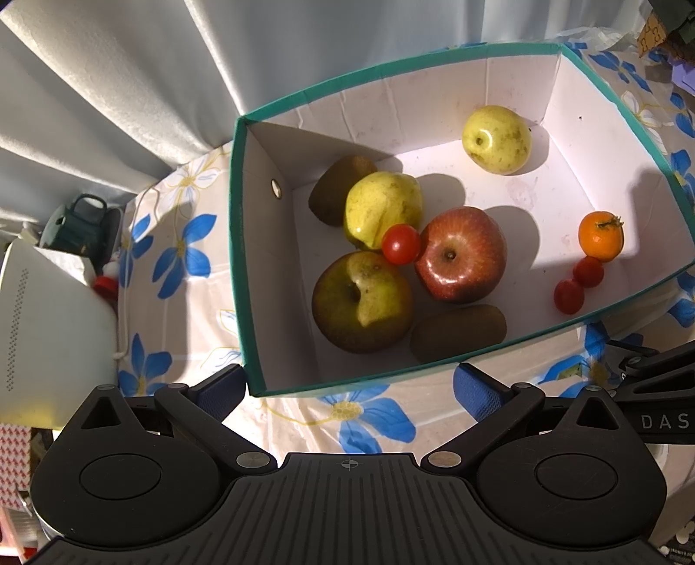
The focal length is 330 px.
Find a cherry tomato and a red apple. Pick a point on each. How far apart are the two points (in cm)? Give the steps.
Cherry tomato: pixel (400, 244), depth ≈ 20.8 cm
Red apple: pixel (460, 254), depth ≈ 20.3 cm
Gap in the image plane ≈ 4.0 cm
Depth gap = 20.8 - 20.3 = 0.5 cm
Total distance = √(gap in the image plane² + depth gap²) = √(4.0² + 0.5²) = 4.0 cm
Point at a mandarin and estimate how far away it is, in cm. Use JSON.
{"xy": [601, 236], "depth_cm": 19.3}
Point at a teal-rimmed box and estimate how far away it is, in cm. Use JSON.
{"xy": [435, 65], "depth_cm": 20.3}
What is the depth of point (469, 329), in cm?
20.0
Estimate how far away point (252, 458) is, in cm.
6.2
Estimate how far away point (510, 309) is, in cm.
23.0
